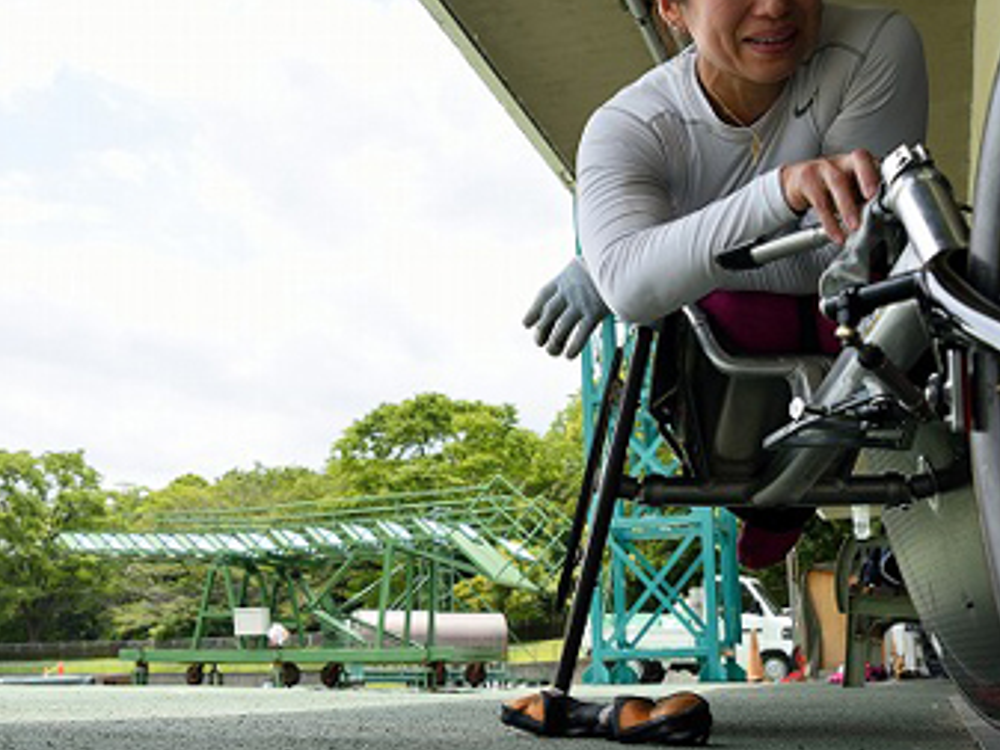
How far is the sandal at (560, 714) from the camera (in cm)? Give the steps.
Edges: (500, 713), (606, 713)
True size ≈ 15.6 cm
Apparent size = 606 − 500 = 106 px
Focal length ≈ 1250 px
Depth = focal length × true size ÷ apparent size = 1250 × 15.6 ÷ 106 = 184.0 cm
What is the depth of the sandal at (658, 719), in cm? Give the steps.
Edges: (604, 720), (713, 720)
True size ≈ 14.8 cm
Apparent size = 713 − 604 = 109 px
Depth = focal length × true size ÷ apparent size = 1250 × 14.8 ÷ 109 = 169.7 cm
